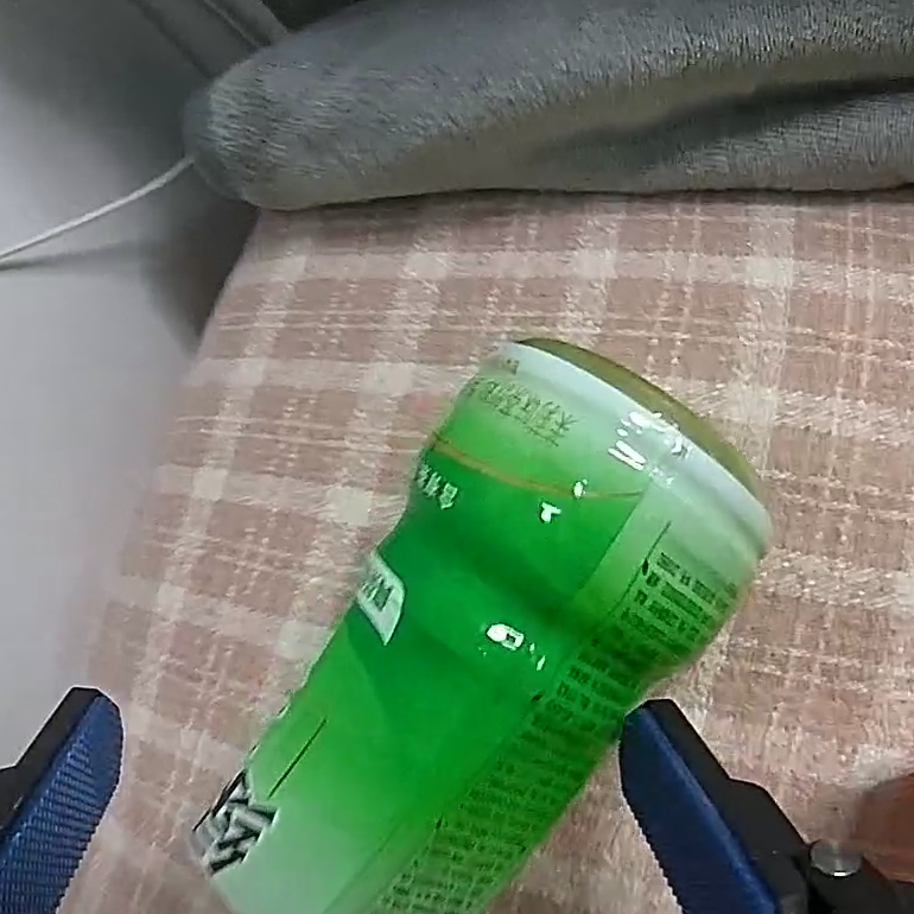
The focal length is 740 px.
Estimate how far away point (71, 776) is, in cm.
9.1
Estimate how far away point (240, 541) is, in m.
0.210
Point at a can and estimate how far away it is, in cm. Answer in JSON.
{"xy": [578, 538], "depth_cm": 10.2}
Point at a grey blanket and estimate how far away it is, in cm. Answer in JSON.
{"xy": [651, 73], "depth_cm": 14.7}
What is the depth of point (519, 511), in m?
0.107
